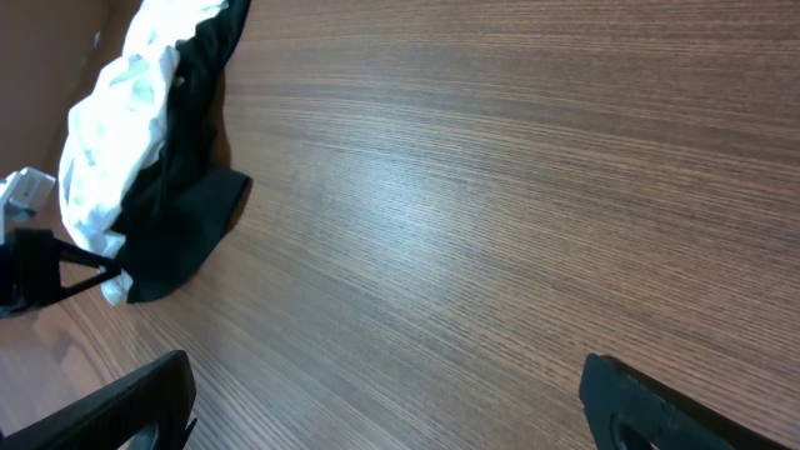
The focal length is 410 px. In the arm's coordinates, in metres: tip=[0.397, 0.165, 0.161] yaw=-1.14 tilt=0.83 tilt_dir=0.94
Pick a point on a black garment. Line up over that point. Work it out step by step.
Black garment: pixel (184, 194)
Where the gripper would land: (533, 353)
Gap right in the image ≈ -0.324 m
Gap up in the image ≈ 0.148 m
Image right, in the arm's axes = (cos(yaw), sin(yaw)) = (cos(-1.14), sin(-1.14)) = (0.418, -0.909)
Image up, in the arm's axes = (-sin(yaw), cos(yaw)) = (0.909, 0.418)
Move = gap right × image right + gap up × image up = -0.324 × (0.418, -0.909) + 0.148 × (0.909, 0.418) = (-0.001, 0.356) m
Goal = tip + move = (0.397, 0.165) + (-0.001, 0.356) = (0.396, 0.521) m
Length of the move = √((-0.001)² + 0.356²) = 0.356 m
Lined up already (within 0.02 m)? 0.356 ≥ 0.02, so no
